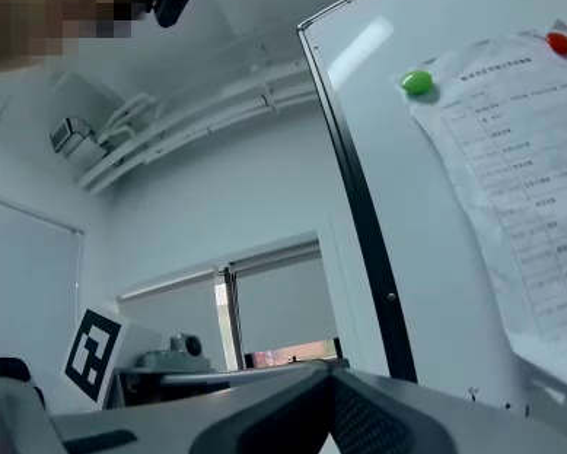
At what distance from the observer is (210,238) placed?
167.5cm

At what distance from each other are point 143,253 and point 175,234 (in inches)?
16.54

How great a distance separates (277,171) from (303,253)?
2.074 ft

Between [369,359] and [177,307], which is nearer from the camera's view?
[369,359]

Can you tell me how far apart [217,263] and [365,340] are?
3.906 feet

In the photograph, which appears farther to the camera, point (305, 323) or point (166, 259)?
point (166, 259)

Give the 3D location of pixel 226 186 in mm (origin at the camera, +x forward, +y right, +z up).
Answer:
(1778, -450, 325)

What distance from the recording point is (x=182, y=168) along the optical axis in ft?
6.687

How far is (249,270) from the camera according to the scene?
165.0 centimetres

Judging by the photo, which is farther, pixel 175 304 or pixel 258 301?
pixel 175 304

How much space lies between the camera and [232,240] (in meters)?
1.600

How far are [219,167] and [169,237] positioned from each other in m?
0.712

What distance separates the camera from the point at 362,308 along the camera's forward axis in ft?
3.789

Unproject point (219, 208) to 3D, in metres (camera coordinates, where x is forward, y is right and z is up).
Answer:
(1.735, -0.496, 0.151)

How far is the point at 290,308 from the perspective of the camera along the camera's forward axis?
57.22 inches

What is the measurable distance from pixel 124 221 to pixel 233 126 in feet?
4.785

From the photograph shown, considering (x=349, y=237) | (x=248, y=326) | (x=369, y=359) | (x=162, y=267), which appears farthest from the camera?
(x=162, y=267)

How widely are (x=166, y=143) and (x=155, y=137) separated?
17.9cm

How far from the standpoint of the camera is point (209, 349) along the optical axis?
1.575 m

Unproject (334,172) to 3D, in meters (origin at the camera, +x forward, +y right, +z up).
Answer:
(1.496, 0.342, 0.379)

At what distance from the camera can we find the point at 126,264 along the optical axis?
6.451 feet

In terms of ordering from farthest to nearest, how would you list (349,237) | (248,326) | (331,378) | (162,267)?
(162,267) > (248,326) > (349,237) > (331,378)

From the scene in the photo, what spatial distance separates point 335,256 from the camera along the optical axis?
130.0 cm
